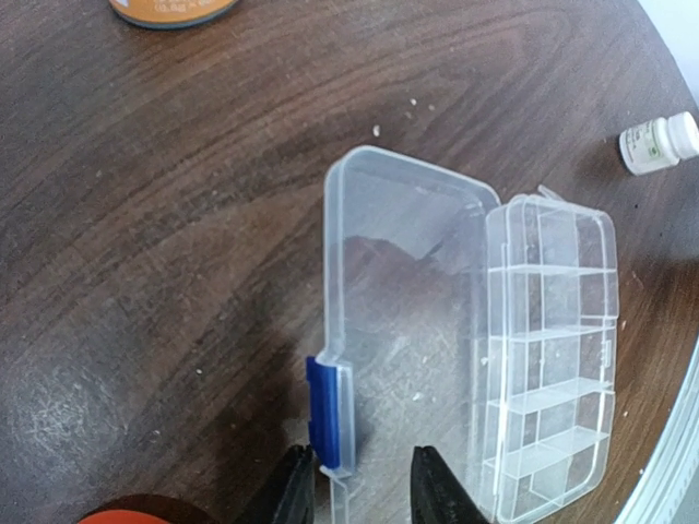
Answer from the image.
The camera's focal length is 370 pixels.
### Say whether the small white bottle is less than 10 centimeters from the pincer tips. Write 1 for yes and 0 for no.
0

### In its own camera frame, must the tool tip rise or drop to point straight at the blue latch?
up

### L/R offset to the blue latch from the tips (cm)? Positive means right.
-1.0

